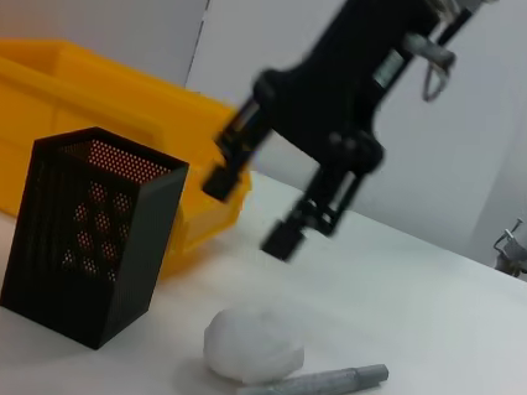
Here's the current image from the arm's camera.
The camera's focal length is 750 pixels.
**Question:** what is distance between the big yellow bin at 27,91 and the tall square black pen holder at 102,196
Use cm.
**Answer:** 17.0

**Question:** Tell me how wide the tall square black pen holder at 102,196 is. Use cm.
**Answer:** 9.7

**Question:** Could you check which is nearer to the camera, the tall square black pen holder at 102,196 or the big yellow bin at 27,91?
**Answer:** tall square black pen holder

